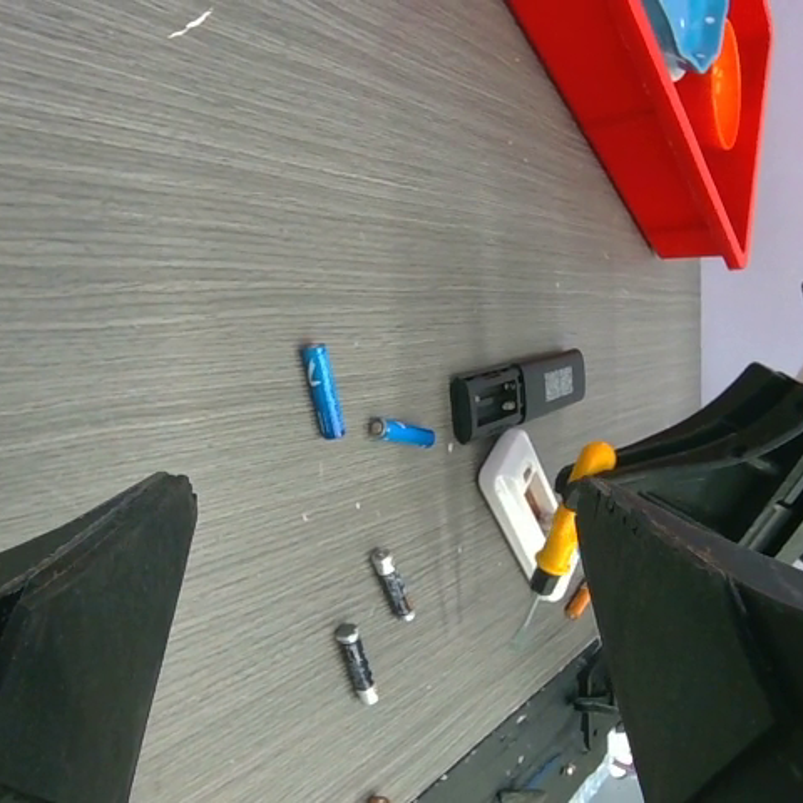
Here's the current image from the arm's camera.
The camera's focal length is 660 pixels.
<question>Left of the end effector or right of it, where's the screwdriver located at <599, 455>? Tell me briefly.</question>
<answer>Right for the screwdriver located at <599, 455>.</answer>
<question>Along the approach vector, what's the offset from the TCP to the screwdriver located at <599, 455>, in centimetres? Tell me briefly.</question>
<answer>About 10.1cm along the axis.</answer>
